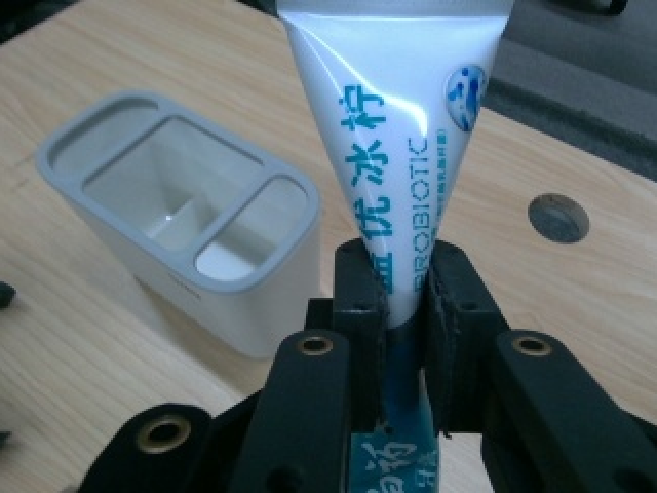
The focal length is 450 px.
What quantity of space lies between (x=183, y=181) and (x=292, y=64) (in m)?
0.213

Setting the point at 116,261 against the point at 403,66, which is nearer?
the point at 403,66

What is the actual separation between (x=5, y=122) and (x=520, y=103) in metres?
1.246

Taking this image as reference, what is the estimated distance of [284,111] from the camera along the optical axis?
417 millimetres

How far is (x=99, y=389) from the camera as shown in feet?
0.947

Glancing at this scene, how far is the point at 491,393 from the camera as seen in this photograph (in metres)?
0.074

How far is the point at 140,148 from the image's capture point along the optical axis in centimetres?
26.6

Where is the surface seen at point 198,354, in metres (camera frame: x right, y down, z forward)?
(-0.085, 0.071, 0.299)

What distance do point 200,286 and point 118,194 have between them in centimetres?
10.7

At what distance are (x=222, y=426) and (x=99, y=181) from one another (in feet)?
0.736

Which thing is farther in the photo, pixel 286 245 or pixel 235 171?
pixel 235 171

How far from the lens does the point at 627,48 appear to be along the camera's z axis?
1.395 meters

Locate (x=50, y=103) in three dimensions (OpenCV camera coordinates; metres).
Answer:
(-0.257, -0.132, 0.428)

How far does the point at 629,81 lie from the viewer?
131.3cm

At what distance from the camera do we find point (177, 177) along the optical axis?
30.4 centimetres

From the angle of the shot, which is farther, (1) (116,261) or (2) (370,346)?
(1) (116,261)

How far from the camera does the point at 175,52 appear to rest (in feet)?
1.527

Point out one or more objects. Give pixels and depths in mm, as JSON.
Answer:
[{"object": "toothpaste tube", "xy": [395, 155], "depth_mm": 77}]
